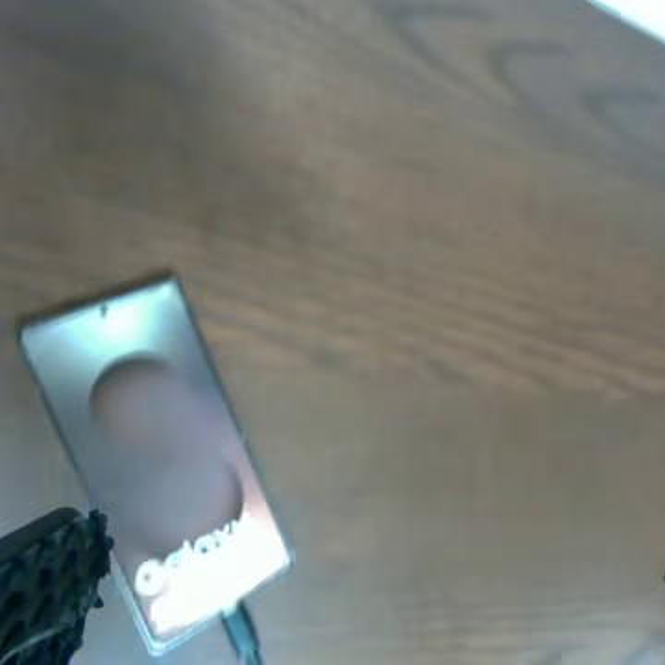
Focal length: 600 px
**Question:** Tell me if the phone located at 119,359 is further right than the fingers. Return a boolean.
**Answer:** False

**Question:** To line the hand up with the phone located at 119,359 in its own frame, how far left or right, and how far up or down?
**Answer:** Left 5.1 inches; down 2.5 inches

